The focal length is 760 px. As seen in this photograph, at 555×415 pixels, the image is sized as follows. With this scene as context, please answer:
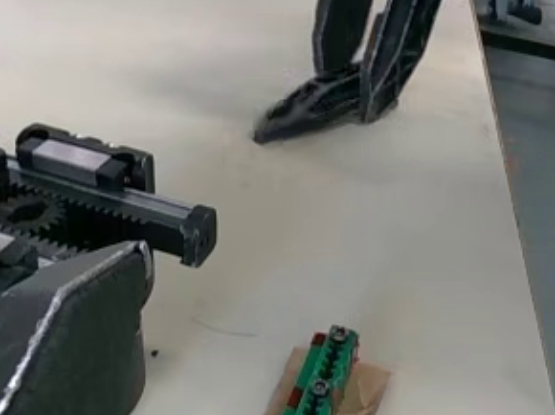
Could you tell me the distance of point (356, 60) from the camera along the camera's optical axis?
1.171 ft

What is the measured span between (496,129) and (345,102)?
79 millimetres

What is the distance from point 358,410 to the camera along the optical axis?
215 millimetres

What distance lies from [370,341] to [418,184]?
9.7 cm

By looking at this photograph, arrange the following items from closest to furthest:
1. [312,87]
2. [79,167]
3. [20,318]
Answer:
[20,318] < [79,167] < [312,87]

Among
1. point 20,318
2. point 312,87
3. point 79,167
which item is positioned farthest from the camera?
point 312,87

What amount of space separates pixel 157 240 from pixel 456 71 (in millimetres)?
268

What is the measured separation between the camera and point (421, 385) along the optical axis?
230 mm

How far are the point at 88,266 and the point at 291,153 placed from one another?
24.8 cm

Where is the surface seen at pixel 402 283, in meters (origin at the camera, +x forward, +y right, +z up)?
(0.269, 0.045, -0.027)

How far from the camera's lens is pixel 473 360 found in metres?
0.239

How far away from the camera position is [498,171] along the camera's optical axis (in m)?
0.332

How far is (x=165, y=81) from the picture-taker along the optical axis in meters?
0.381

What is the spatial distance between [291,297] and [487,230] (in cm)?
8.9

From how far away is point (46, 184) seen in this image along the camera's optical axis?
203 millimetres

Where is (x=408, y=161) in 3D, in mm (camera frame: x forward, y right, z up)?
(333, 59, 21)

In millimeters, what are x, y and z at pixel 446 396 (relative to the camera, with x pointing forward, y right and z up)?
(226, 52, -58)

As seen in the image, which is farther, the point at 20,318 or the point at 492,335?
the point at 492,335

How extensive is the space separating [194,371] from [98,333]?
0.150 meters

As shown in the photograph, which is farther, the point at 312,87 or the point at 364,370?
the point at 312,87

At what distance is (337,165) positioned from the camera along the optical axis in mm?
329

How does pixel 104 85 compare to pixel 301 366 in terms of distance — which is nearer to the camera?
pixel 301 366

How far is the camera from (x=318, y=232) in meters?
0.291
